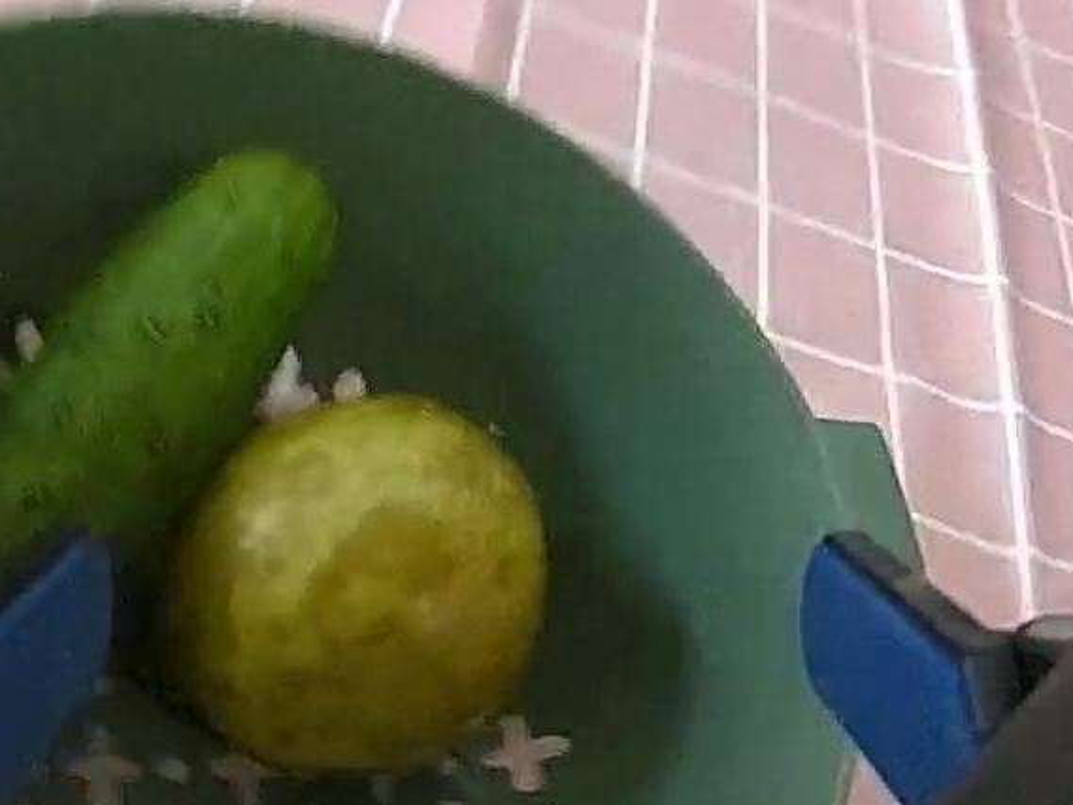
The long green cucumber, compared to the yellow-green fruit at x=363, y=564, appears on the left side in the image.
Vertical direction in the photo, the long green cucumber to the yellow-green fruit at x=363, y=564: down.
